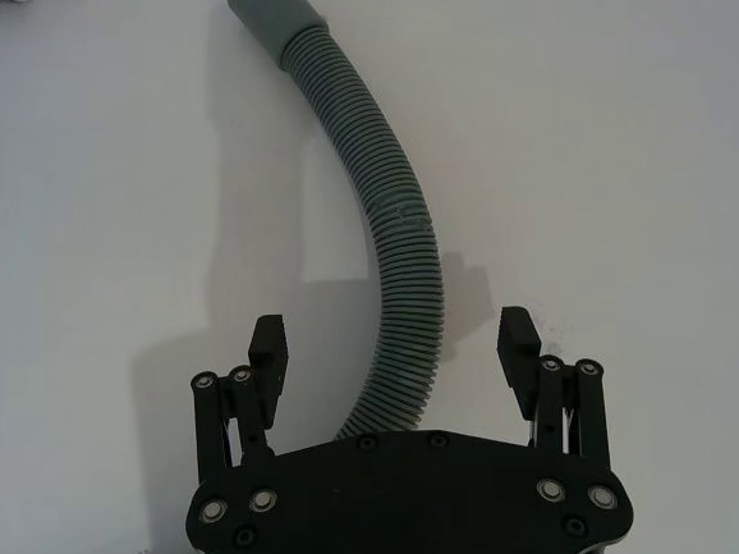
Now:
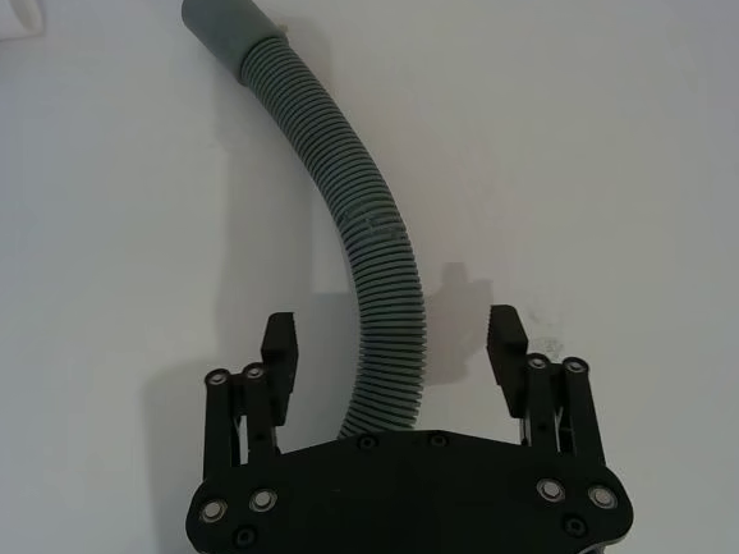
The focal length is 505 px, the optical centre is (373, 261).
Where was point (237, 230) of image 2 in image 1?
[257, 205]
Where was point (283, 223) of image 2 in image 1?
[301, 202]
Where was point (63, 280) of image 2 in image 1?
[84, 236]
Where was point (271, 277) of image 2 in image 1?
[285, 252]
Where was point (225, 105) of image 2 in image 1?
[257, 85]
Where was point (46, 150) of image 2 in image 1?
[78, 109]
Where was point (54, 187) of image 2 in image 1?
[82, 145]
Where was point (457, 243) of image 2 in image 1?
[463, 238]
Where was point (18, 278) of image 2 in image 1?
[40, 229]
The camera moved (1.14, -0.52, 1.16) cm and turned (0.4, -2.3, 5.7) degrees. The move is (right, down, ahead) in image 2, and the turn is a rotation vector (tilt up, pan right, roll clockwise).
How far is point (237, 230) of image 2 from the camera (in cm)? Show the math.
In image 1: (257, 205)
Lens distortion: small
Without the rotation = (257, 205) rotated by (-0.4, 2.3, -5.7) degrees = (273, 220)
Parallax in x = 273 - 237 = 36 px
Pixels from centre = 273 - 373 = -100 px
Depth = (focal length * move right - pixels from centre * move ahead) / parallax = (505 * 1.14 - (-100) * 1.16) / 36 = (575.7 - (-116)) / 36 = 691.7 / 36 = 19.2 cm
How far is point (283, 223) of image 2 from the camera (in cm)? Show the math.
In image 1: (301, 202)
Lens distortion: small
Without the rotation = (301, 202) rotated by (-0.4, 2.3, -5.7) degrees = (316, 212)
Parallax in x = 316 - 283 = 33 px
Pixels from centre = 316 - 373 = -57 px
Depth = (focal length * move right - pixels from centre * move ahead) / parallax = (505 * 1.14 - (-57) * 1.16) / 33 = (575.7 - (-66.12)) / 33 = 641.82 / 33 = 19.4 cm
